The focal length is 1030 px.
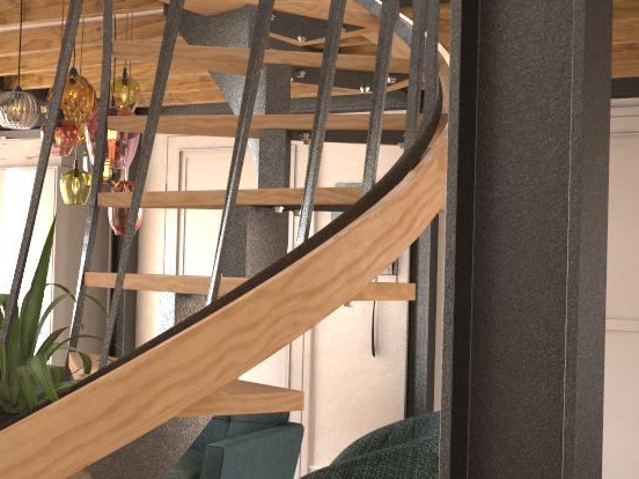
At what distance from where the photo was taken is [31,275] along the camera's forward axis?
6.85 metres

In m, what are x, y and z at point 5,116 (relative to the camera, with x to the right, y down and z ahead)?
(-1.31, -0.51, 4.24)

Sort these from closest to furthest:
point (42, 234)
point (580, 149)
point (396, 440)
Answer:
1. point (580, 149)
2. point (396, 440)
3. point (42, 234)

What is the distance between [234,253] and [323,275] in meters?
0.58

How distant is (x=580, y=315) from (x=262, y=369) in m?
5.75

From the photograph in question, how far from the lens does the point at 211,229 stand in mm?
6895

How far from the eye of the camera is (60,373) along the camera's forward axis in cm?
234

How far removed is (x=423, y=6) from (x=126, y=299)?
15.8 feet

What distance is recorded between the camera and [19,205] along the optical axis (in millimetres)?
6926

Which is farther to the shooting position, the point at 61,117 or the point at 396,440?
the point at 61,117

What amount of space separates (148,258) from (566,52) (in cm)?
623

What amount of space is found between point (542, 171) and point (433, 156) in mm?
1399

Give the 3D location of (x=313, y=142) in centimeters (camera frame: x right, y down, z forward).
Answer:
(-1, -21, 224)

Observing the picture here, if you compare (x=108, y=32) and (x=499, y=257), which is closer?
(x=499, y=257)

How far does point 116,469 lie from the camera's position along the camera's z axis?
7.84 ft

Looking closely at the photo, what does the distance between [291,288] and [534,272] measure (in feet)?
3.42

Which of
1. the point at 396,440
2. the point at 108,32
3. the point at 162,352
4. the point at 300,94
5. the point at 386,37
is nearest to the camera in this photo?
the point at 162,352

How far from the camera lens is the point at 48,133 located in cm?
195

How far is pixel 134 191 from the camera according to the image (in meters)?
2.02

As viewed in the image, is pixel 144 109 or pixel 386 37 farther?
pixel 144 109

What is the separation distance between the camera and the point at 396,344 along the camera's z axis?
6.27 metres

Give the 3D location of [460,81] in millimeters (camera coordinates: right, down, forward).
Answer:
(145, -163, 1067)

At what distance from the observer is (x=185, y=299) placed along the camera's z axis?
2.49m
